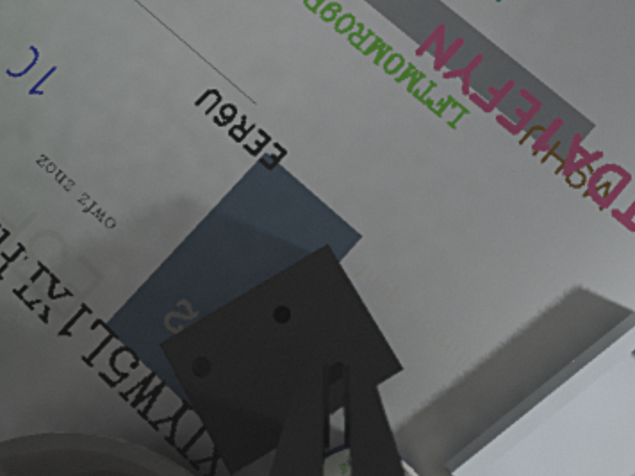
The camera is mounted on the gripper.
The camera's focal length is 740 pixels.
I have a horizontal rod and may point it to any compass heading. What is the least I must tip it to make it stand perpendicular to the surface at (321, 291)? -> 90 degrees
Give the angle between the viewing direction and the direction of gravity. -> 8 degrees
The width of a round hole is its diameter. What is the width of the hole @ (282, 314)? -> 0.2 in
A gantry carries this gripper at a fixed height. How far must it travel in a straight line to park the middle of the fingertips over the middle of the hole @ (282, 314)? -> 0.9 in
